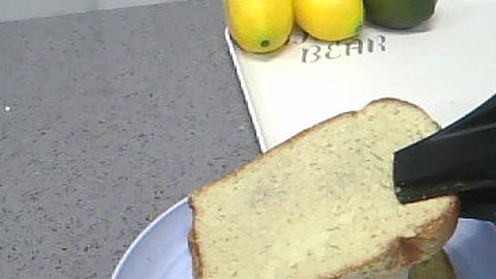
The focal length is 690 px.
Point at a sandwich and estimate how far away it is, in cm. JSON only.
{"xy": [324, 276], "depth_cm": 31.6}
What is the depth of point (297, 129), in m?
0.535
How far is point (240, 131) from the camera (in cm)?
53.7
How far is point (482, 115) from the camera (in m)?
0.307
